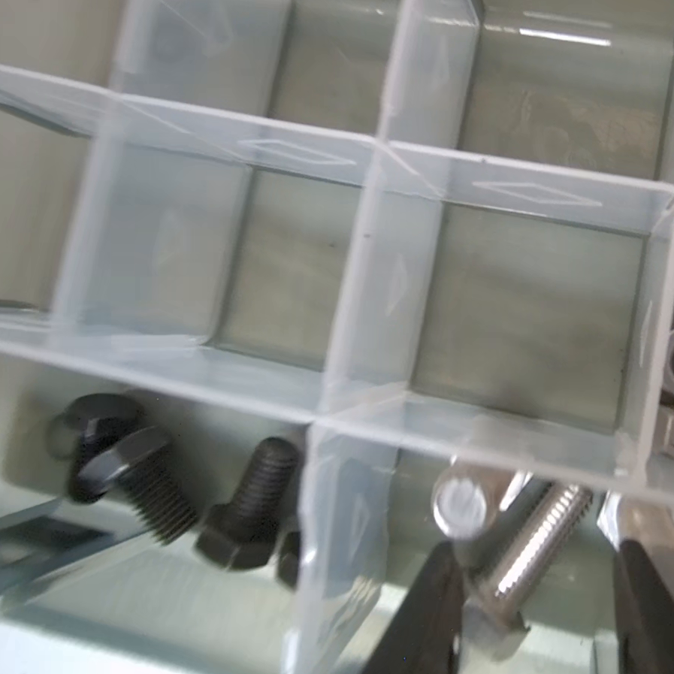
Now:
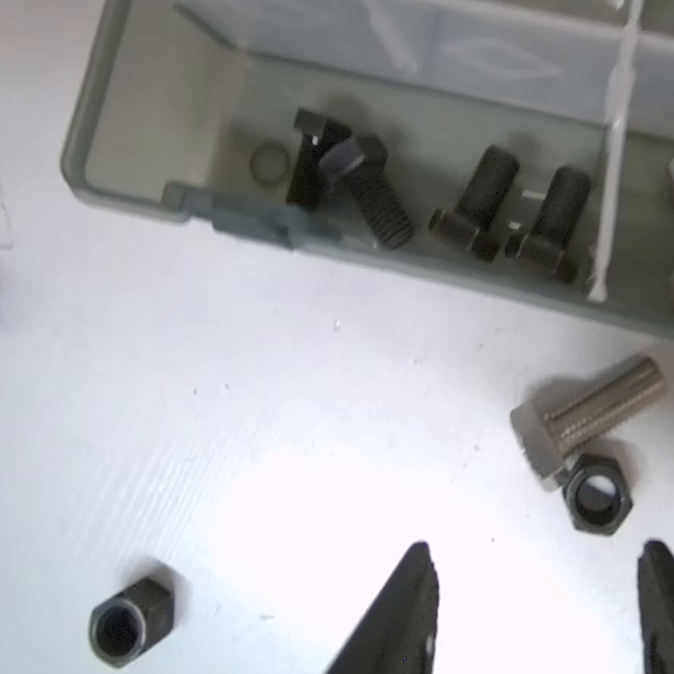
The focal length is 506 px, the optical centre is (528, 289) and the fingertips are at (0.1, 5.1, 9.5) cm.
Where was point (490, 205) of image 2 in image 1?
[262, 509]
